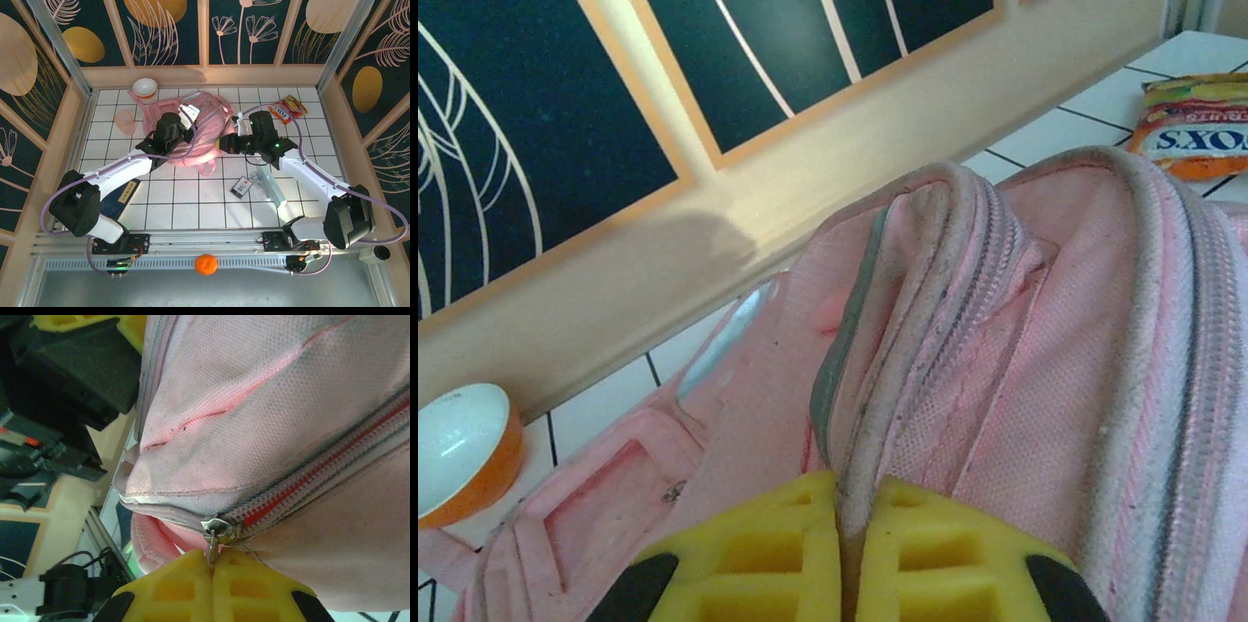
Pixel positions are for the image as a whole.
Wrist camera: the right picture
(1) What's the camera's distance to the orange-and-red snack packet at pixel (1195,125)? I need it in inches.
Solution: 16.5
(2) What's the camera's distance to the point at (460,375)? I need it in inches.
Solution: 17.2
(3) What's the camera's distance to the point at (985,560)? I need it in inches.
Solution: 2.5
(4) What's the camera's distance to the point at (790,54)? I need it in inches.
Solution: 17.0
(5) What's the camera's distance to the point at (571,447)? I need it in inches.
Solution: 16.6
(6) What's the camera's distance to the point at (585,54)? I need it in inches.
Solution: 14.3
